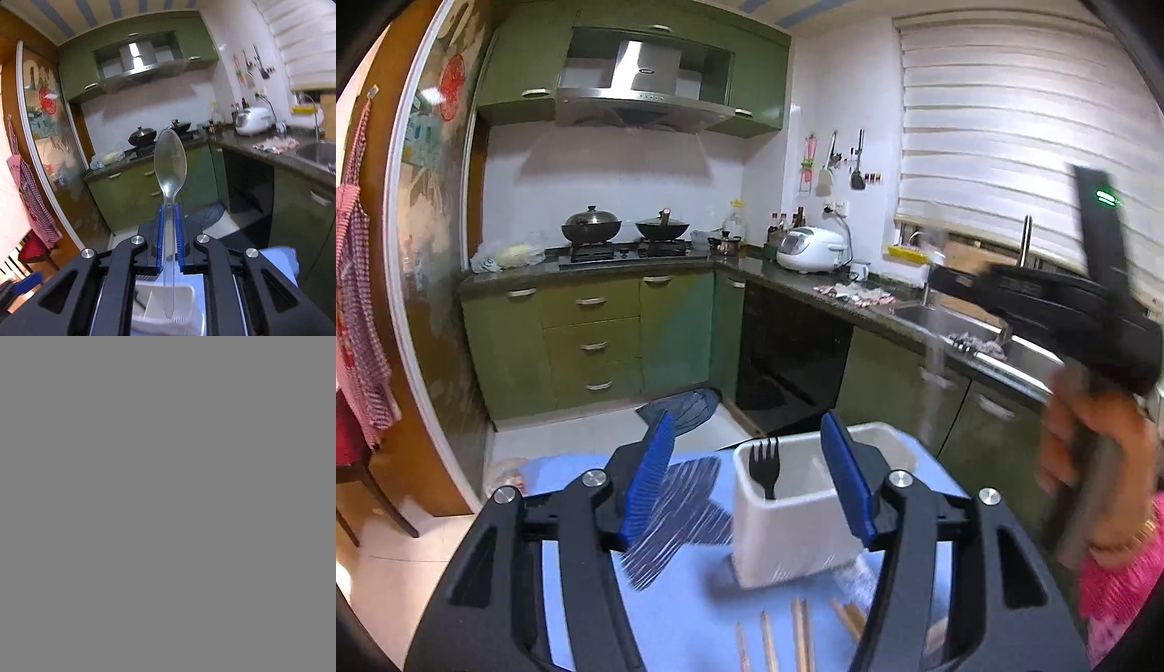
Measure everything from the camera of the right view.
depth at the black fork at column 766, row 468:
232 millimetres
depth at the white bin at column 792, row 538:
202 millimetres
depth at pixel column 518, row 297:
1111 millimetres
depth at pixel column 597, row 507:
66 millimetres
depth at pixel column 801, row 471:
251 millimetres
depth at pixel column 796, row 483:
253 millimetres
